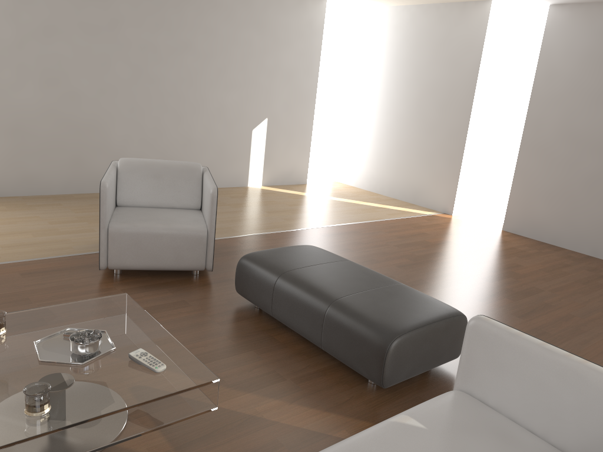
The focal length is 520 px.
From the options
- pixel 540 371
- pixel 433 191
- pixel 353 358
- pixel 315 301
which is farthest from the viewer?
pixel 433 191

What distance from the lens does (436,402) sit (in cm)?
179

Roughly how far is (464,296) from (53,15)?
15.2ft

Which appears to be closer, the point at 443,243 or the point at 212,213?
the point at 212,213

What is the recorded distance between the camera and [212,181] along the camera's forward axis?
374 centimetres

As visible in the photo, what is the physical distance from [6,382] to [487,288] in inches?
135

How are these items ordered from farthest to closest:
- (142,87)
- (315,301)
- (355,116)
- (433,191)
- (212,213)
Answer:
1. (355,116)
2. (433,191)
3. (142,87)
4. (212,213)
5. (315,301)

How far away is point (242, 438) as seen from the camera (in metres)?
2.08

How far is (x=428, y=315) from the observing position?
2616 mm

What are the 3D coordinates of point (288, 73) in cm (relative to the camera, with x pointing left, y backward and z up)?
(17, -708, 206)

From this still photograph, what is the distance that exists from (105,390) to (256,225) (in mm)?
3507

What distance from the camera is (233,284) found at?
144 inches

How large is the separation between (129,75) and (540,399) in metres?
5.33

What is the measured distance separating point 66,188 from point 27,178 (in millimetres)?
402

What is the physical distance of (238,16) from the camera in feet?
20.9

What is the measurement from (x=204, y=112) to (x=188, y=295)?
11.8 feet

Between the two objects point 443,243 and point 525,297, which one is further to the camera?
point 443,243

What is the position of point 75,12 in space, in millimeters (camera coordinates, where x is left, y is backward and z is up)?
(2265, -5239, 2147)

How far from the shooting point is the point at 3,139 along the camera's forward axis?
5.13 meters

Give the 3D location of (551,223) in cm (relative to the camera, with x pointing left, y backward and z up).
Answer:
(-275, -575, 3)

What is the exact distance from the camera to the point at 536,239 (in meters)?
5.90

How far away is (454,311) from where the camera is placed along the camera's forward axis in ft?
8.98
